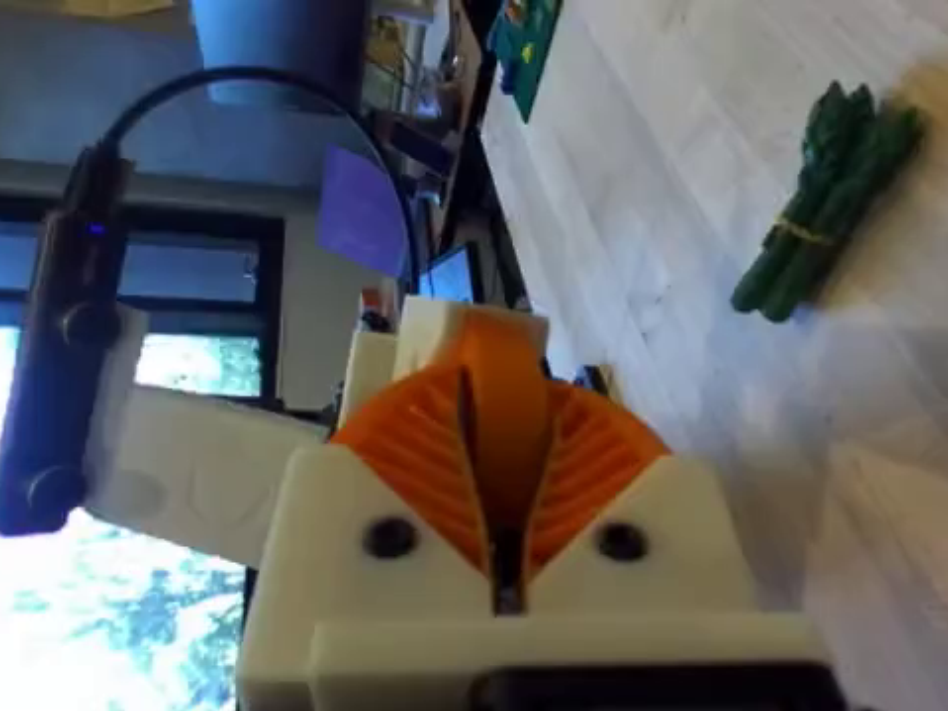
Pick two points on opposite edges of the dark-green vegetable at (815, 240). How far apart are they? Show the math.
Physical size ≈ 9.0 cm
Edge pixels: (780, 321), (876, 103)
Size in the image = √((876 − 780)² + (321 − 103)²) = 238 px
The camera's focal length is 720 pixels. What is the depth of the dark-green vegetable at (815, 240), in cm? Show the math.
Distance = focal length × physical size / size in the image = 720 × 9.0 / 238 = 27.2 cm
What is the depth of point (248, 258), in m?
3.297
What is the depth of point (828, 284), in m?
0.295
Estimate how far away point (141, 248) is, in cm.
319.1
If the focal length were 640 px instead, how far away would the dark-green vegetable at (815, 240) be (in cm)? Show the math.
Distance = focal length × physical size / size in the image = 640 × 9.0 / 238 = 24.2 cm
